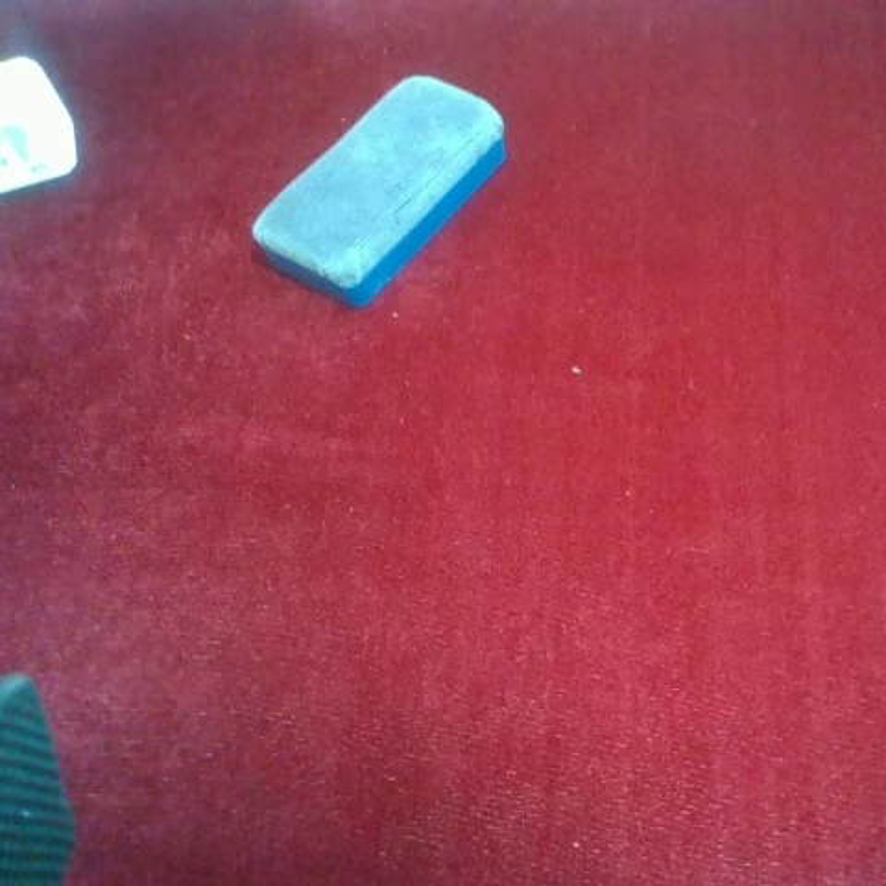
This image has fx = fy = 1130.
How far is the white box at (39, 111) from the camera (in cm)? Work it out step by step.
Actual size ~ 5.3 cm
Edges: (39, 63), (39, 183)
Apparent size = 183 - 63 = 120 px
Depth = focal length * actual size / apparent size = 1130 * 5.3 / 120 = 49.9 cm
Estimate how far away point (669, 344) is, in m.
0.457
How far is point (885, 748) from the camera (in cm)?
36.0
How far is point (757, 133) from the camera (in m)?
0.521
